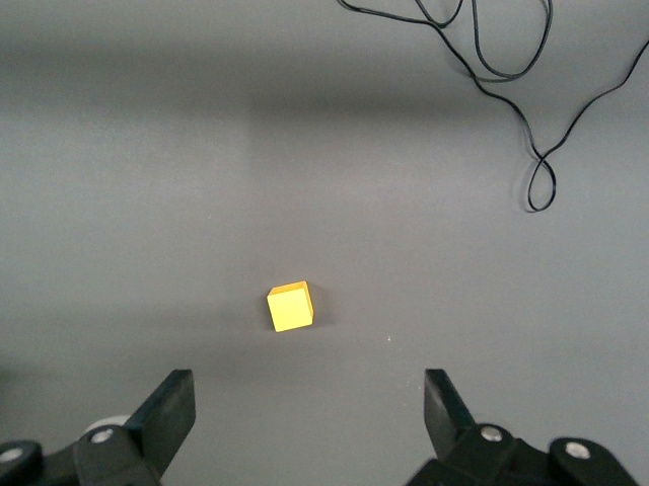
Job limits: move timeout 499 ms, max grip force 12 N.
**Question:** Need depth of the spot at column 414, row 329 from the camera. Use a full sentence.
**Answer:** The camera is separated from the spot at column 414, row 329 by 22.4 inches.

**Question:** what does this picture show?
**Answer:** A wrist-camera view of a yellow cube on a grey surface, with black gripper fingers at the bottom and a black cable at the top right.

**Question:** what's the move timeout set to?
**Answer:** 499 ms

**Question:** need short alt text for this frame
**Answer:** Yellow cube and black cable on grey surface

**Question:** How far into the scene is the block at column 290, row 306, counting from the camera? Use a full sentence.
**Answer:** The block at column 290, row 306 appears at a camera distance of 20.3 inches.

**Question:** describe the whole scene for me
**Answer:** A small yellow cube sits on a plain grey surface near the middle of the view. A thin black cable loops across the upper right. Two black gripper fingers reach in from the bottom corners.

